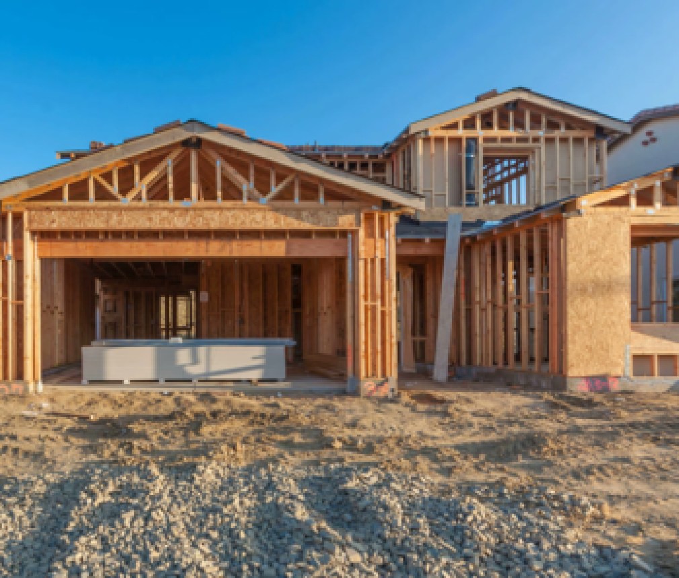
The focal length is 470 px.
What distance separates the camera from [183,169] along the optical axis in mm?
11734

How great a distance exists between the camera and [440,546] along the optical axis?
3.76 m

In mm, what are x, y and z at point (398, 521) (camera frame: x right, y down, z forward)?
(510, 2012, 4078)

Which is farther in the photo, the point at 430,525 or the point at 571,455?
the point at 571,455

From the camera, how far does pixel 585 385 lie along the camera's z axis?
9992 mm

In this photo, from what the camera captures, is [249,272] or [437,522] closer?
[437,522]

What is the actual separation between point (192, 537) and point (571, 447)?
501 cm

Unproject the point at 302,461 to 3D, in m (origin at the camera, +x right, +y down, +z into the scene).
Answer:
(-0.47, 2.18, 5.93)

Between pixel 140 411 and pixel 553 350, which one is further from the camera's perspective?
pixel 553 350

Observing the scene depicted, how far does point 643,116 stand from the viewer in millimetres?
18500

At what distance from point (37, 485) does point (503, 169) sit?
18.2m

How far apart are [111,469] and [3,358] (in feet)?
19.9

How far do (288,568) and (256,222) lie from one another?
7344 mm

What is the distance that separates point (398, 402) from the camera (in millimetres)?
9438

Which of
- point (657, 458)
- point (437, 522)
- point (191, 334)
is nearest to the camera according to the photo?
point (437, 522)

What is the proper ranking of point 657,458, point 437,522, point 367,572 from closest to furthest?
point 367,572, point 437,522, point 657,458

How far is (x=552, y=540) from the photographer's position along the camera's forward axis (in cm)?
382

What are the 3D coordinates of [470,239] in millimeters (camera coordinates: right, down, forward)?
(3650, -1382, 13055)

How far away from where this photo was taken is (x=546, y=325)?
16391 millimetres

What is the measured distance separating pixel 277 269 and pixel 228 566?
521 inches

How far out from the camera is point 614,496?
4871 mm

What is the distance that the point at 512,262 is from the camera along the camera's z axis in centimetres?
1183

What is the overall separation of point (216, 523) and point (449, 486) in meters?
2.44
